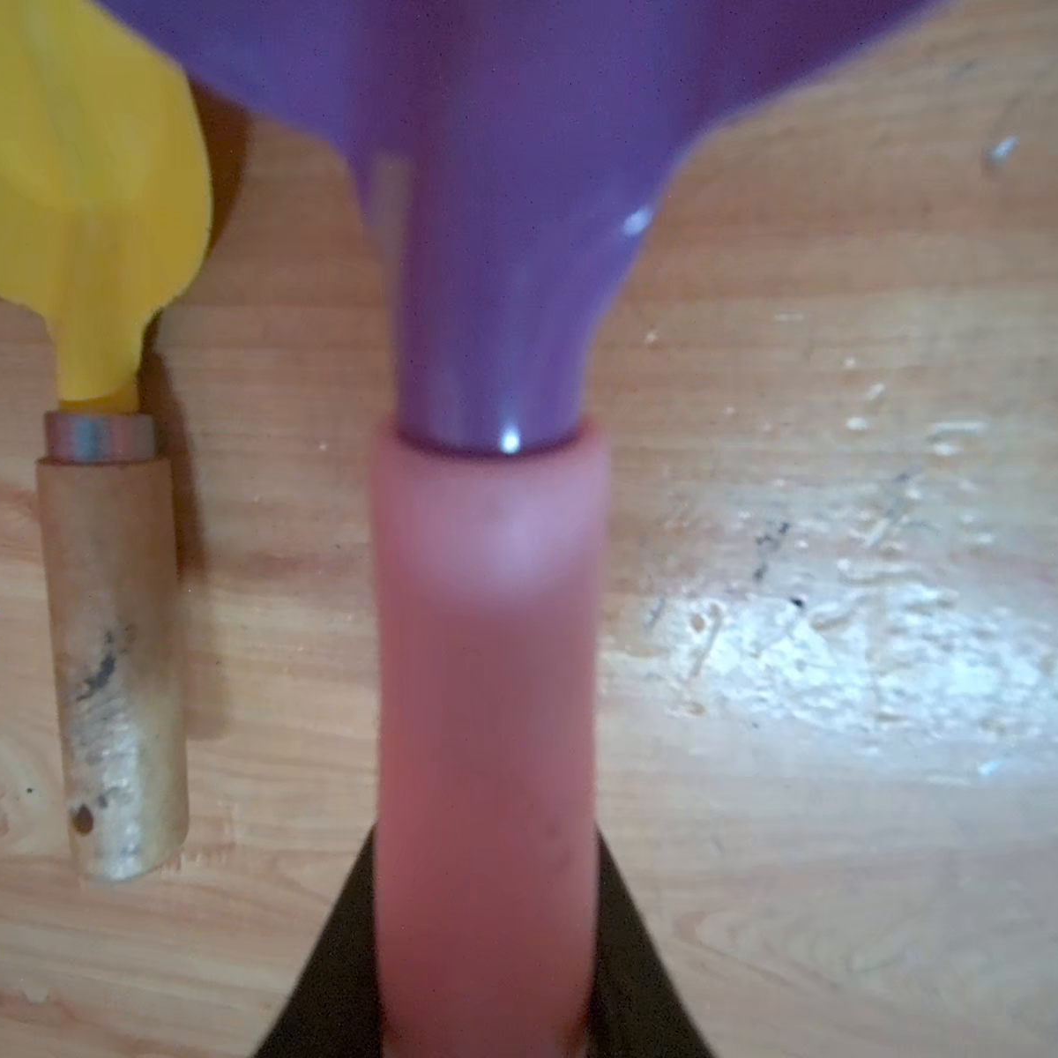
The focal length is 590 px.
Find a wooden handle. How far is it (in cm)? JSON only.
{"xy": [108, 523], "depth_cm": 11.1}
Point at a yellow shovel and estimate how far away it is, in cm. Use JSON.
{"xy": [8, 122], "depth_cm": 10.2}
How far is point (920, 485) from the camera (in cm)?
9.9
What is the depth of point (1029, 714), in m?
0.11
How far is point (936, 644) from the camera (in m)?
0.11
